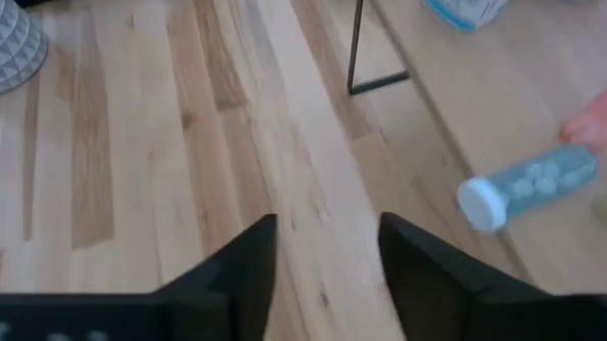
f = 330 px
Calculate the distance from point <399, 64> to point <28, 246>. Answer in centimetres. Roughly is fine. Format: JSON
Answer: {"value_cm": 46}
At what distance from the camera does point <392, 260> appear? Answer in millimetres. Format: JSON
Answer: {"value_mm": 92}
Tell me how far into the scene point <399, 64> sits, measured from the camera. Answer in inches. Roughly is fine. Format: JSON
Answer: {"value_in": 16}
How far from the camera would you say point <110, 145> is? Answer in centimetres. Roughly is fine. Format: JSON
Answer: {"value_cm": 39}
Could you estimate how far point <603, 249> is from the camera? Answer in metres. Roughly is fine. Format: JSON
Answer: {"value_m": 0.16}
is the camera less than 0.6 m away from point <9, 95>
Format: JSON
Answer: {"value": true}
